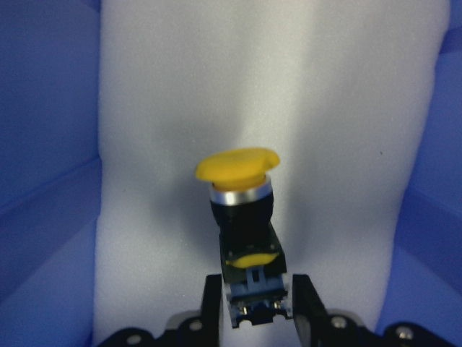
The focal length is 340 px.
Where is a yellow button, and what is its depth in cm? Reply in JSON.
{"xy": [236, 169], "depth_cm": 14.9}
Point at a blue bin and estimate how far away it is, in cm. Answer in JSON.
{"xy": [50, 169], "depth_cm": 13.2}
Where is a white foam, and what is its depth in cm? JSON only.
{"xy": [321, 82], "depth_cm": 17.5}
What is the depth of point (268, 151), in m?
0.17
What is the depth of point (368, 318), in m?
0.21
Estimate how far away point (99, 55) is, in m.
0.17
